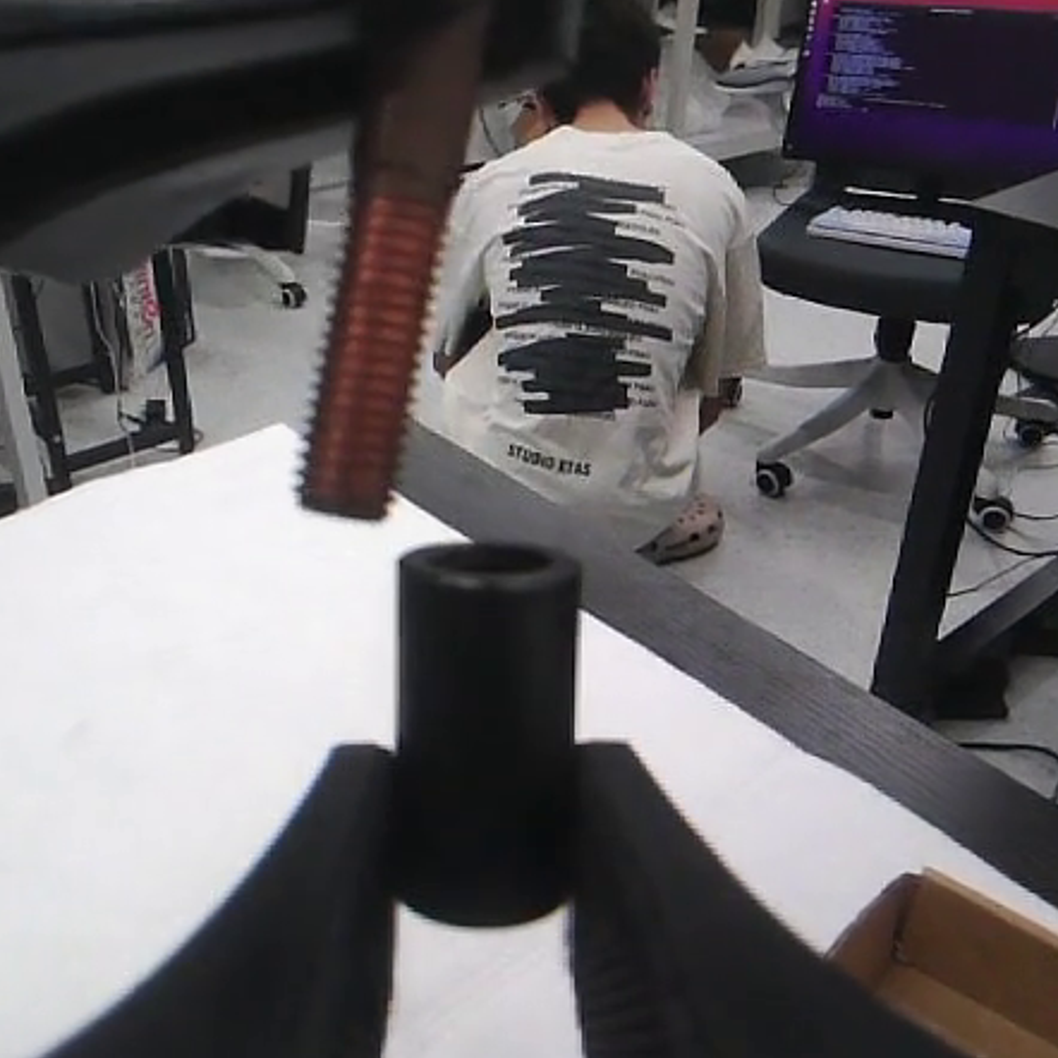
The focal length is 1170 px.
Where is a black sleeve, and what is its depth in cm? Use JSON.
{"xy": [484, 707], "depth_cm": 10.9}
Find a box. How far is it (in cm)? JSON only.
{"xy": [958, 977], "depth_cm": 41.4}
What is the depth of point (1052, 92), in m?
1.96
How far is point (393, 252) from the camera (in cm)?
9.8
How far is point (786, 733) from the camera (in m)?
0.53
